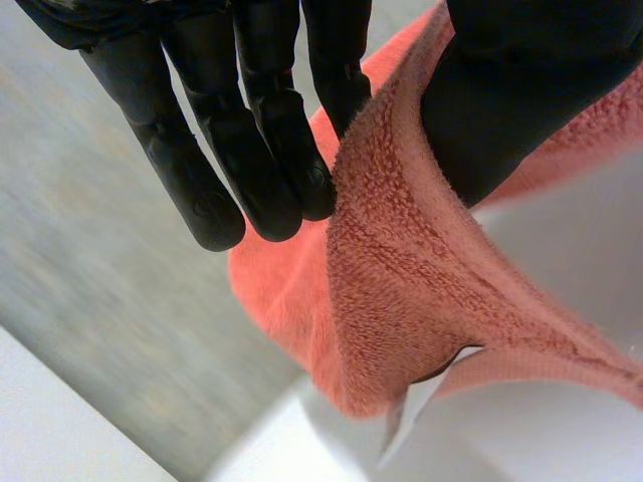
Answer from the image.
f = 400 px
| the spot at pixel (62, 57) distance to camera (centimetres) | 52 |
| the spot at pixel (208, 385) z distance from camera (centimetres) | 57 |
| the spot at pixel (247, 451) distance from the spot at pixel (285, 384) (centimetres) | 10 |
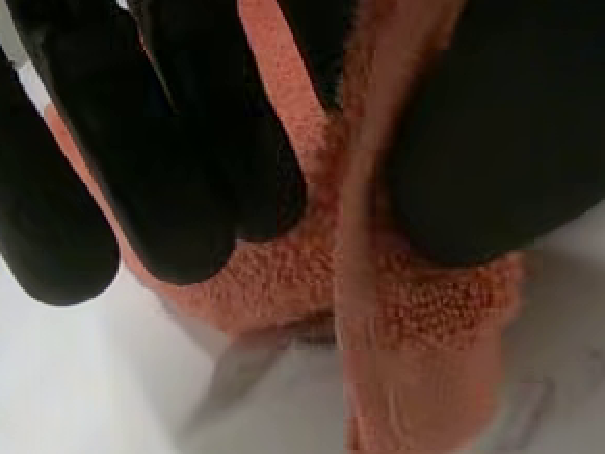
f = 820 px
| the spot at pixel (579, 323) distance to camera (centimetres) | 14 |
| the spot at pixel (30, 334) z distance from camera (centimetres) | 30 |
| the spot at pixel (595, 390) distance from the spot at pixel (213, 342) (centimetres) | 11 |
